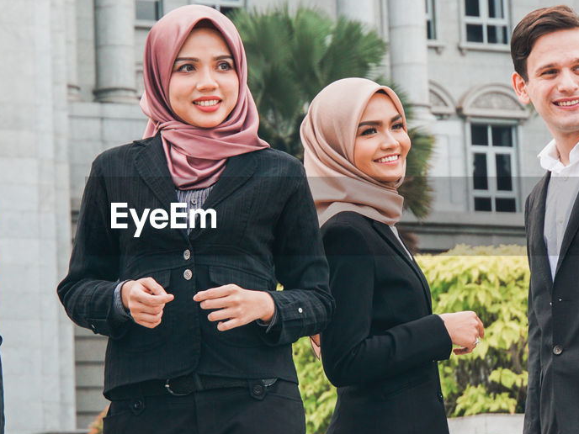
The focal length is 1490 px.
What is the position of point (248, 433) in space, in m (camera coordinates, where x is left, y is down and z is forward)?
(0.11, 0.57, 3.92)

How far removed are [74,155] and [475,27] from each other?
12108 millimetres

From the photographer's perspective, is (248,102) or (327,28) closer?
(248,102)

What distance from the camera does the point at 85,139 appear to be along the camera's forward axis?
27012mm

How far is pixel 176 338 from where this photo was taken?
4.01 m

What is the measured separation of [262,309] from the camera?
396 cm

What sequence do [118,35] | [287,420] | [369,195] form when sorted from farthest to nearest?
[118,35] > [369,195] > [287,420]

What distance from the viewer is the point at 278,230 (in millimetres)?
4239

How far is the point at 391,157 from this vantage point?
4.92 metres

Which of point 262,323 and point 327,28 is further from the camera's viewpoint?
point 327,28

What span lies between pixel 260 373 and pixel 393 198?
3.64ft

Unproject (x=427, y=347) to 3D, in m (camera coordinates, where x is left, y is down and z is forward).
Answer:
(-0.43, 0.41, 4.71)

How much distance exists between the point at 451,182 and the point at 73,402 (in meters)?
12.1

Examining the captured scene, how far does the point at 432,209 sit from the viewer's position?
97.4ft

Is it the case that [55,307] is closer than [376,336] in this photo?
No

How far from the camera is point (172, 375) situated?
157 inches

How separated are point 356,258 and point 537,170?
96.5 ft

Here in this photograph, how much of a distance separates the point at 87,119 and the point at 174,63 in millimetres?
23204

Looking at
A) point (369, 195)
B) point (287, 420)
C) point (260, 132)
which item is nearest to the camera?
point (287, 420)

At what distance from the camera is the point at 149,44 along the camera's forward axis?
14.0 feet

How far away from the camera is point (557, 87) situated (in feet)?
15.8

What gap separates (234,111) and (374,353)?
3.05 ft

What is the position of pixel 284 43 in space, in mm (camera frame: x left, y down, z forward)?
(80, -2540, 21786)
